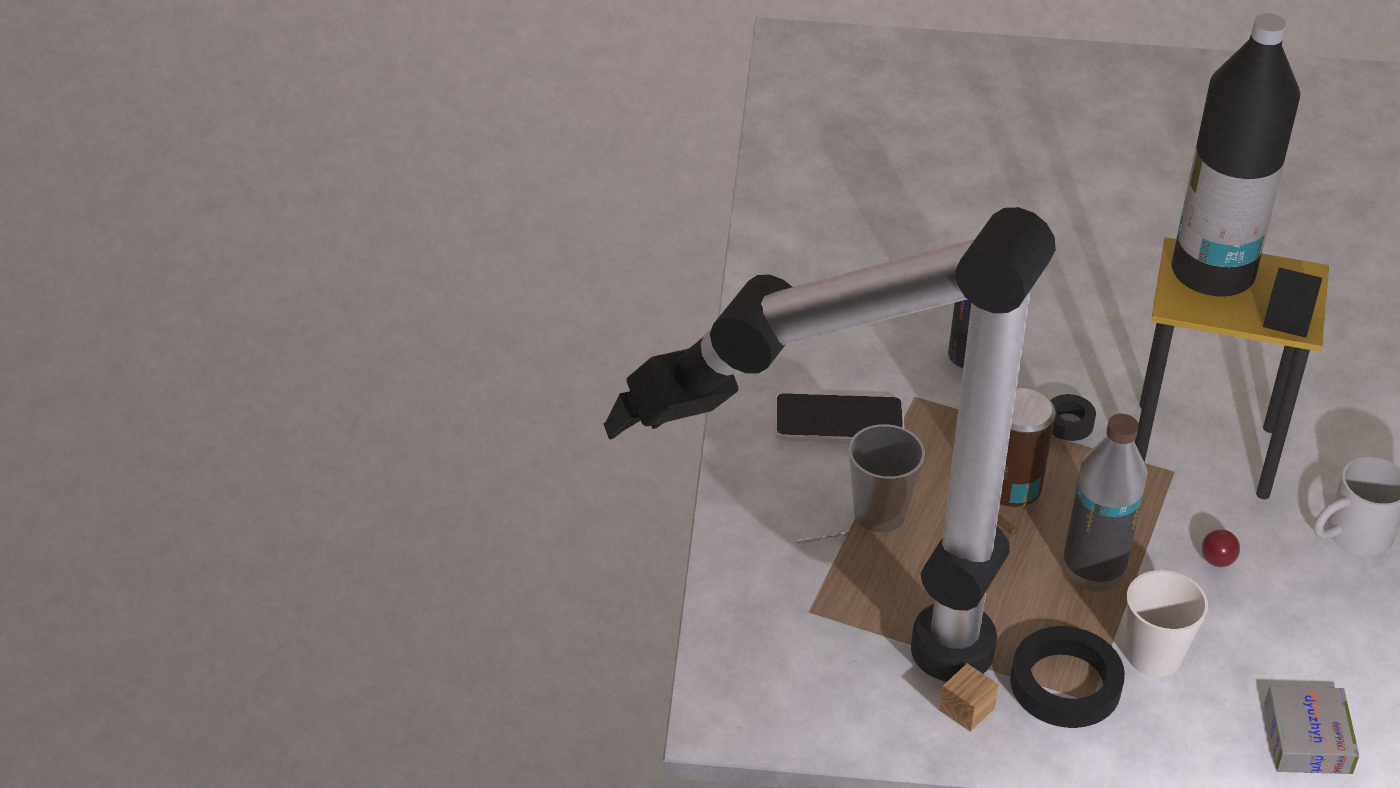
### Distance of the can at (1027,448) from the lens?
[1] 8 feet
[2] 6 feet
[1]

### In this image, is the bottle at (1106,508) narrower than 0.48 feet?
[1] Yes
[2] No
[1]

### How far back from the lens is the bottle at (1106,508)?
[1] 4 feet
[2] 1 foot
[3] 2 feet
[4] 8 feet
[4]

